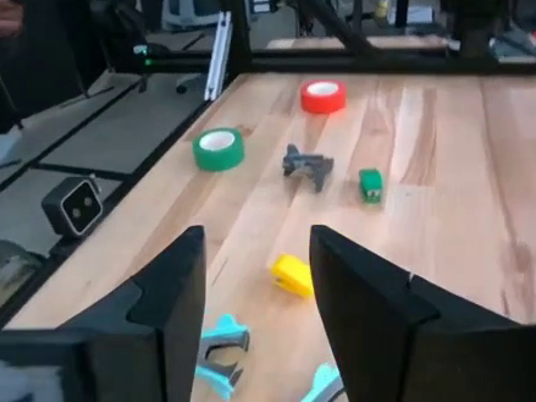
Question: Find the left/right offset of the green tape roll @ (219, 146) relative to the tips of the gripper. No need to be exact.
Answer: 21 mm to the left

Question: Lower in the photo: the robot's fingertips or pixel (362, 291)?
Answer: pixel (362, 291)

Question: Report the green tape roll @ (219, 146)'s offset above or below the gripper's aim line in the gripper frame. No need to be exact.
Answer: 71 mm down

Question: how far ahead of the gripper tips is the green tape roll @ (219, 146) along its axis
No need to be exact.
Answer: approximately 353 mm

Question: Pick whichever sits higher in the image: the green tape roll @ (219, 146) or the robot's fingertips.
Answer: the green tape roll @ (219, 146)

